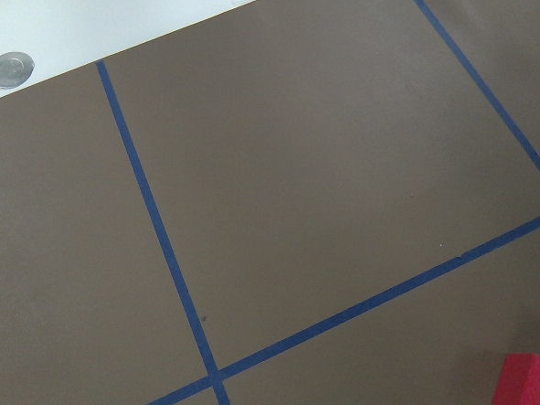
From the lens, the spot at (168, 352) is about 41cm away.
The nearer to the camera, of the spot at (54, 388) and the spot at (64, 114), is the spot at (54, 388).
Measured in 3D, the distance from the spot at (168, 352) to the spot at (345, 290) is 18cm.
The image puts the spot at (345, 290) at a depth of 42cm.
Taking depth into account, the spot at (110, 332) and the spot at (44, 200) are 17cm apart.
